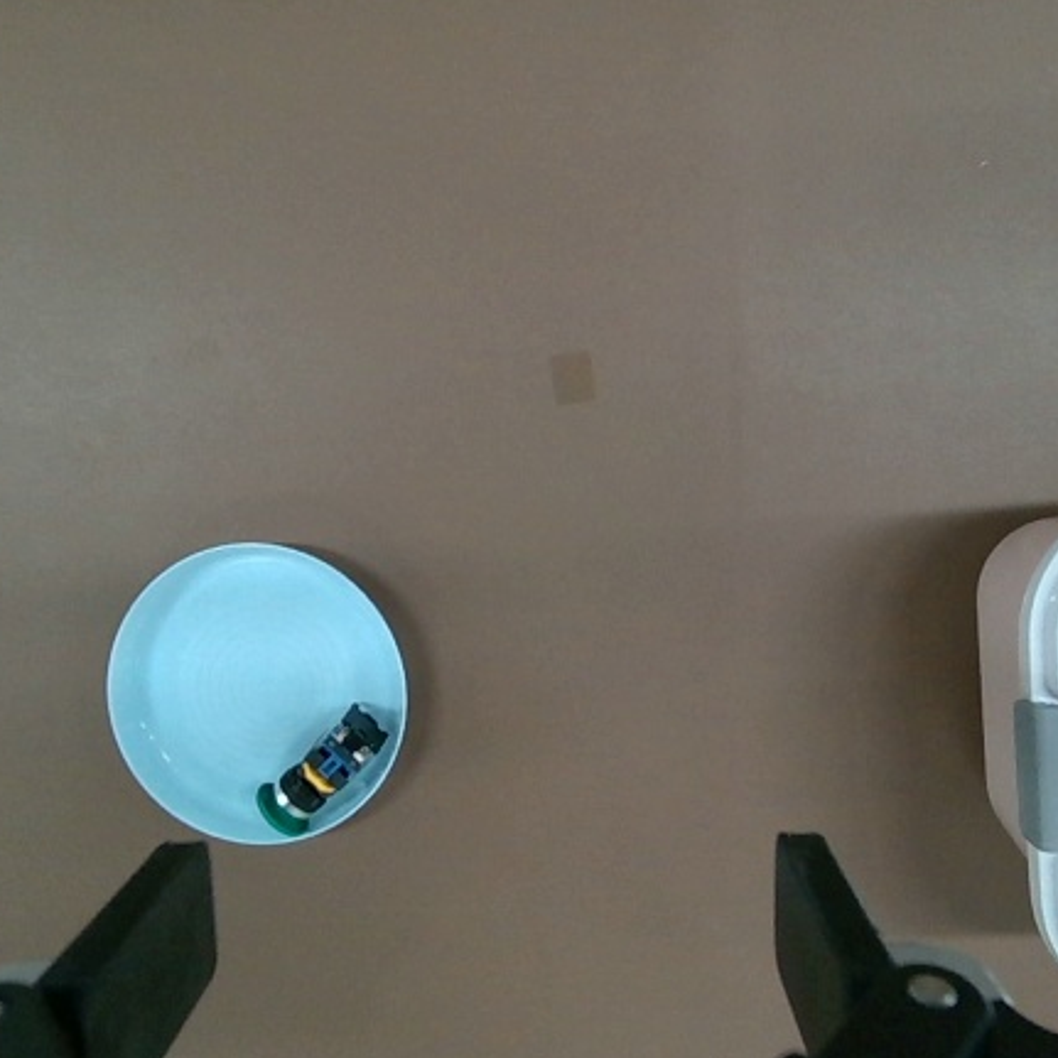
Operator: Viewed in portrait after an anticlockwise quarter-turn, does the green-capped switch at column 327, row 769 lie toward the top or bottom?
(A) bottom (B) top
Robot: A
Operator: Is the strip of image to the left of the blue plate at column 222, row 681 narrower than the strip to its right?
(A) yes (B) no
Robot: A
